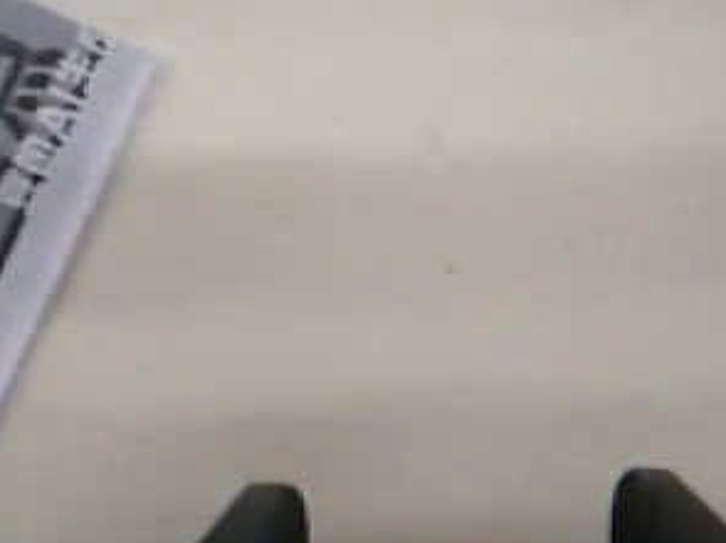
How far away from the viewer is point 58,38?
0.200 metres

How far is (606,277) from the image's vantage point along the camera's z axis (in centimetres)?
21.4

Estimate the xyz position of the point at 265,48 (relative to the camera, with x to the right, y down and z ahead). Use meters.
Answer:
(-0.016, -0.037, 0.204)

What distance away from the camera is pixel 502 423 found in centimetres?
21.3

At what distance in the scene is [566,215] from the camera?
0.212m

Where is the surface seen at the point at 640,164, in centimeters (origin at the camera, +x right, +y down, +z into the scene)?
(4.9, -1.9, 21.3)

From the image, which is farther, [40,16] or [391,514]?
[40,16]

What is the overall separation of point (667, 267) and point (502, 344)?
0.033 meters

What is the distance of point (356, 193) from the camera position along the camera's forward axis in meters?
0.207

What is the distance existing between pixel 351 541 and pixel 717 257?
82 mm

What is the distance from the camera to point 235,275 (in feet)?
0.675

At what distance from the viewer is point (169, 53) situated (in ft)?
0.664

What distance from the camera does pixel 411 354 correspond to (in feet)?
0.689

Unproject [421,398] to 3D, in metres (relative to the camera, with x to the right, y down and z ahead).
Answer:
(0.010, 0.022, 0.211)

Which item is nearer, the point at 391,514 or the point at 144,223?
the point at 391,514

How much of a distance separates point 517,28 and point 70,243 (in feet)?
0.274

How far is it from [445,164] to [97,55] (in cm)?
6.0

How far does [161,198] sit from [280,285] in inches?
0.96

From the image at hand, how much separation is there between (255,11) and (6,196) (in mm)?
51

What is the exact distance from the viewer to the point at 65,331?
0.666 feet

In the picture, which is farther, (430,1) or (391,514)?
(430,1)
